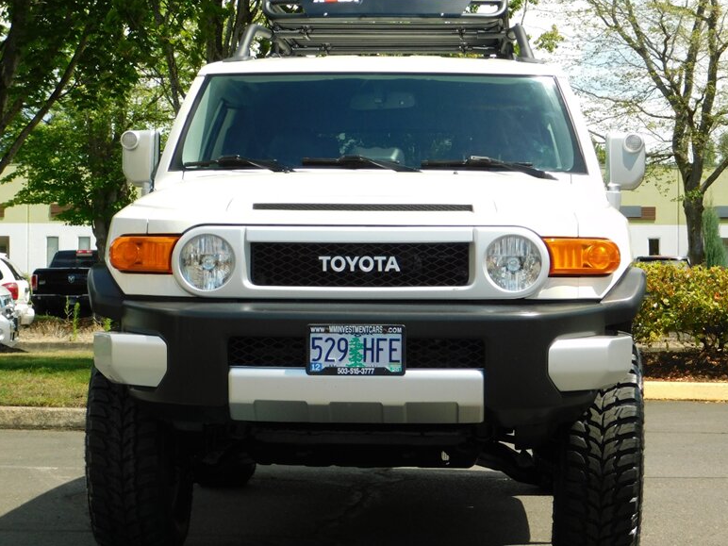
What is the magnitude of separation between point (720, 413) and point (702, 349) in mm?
2885

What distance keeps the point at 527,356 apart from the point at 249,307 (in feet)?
3.15

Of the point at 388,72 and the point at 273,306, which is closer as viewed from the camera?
the point at 273,306

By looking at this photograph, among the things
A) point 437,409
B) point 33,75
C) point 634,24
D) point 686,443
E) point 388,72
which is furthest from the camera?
point 634,24

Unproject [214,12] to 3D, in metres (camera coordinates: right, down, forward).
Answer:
(-1.56, -2.73, 12.62)

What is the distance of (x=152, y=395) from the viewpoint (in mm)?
4224

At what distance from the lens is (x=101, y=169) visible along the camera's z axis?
36.4m

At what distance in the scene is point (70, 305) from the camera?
2687cm

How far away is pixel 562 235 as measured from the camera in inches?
166

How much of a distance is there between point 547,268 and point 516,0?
73.3ft

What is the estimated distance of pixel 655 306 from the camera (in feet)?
43.0

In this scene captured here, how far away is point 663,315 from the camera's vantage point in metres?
13.0

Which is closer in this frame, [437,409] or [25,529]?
[437,409]

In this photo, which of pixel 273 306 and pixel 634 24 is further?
pixel 634 24

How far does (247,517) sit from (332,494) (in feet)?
2.64

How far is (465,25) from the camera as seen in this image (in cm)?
682

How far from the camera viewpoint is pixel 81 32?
1758 cm

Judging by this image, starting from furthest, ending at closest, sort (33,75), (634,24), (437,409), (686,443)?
(634,24)
(33,75)
(686,443)
(437,409)

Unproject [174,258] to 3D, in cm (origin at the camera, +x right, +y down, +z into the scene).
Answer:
(-66, -5, 423)

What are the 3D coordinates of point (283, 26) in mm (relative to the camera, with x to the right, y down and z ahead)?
(-458, -1399, 6851)

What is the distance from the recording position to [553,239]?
422 centimetres

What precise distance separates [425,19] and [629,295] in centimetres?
293

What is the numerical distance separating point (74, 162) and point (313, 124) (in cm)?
3255
